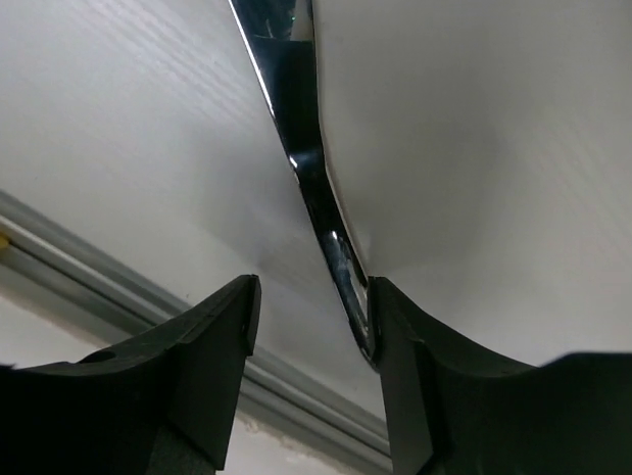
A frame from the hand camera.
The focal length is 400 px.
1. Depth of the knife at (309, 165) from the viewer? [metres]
It's about 0.128 metres away.
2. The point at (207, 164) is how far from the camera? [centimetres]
It's 13.3 centimetres away.
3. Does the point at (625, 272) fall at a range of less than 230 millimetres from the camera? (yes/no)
yes
